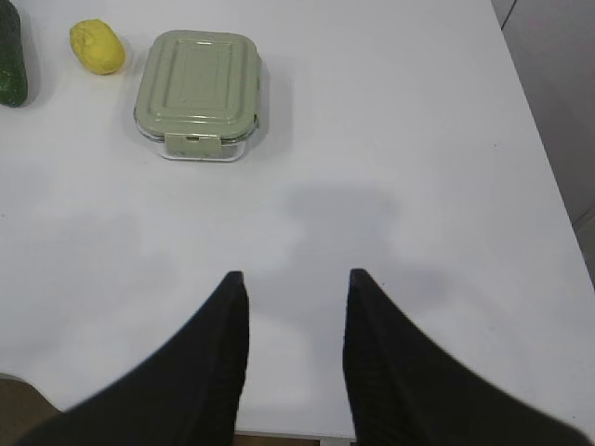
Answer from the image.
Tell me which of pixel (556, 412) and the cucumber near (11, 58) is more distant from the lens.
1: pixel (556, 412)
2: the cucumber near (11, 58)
2
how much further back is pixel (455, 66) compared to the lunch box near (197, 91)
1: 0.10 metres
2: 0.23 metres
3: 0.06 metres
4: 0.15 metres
4
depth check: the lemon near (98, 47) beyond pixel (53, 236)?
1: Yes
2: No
1
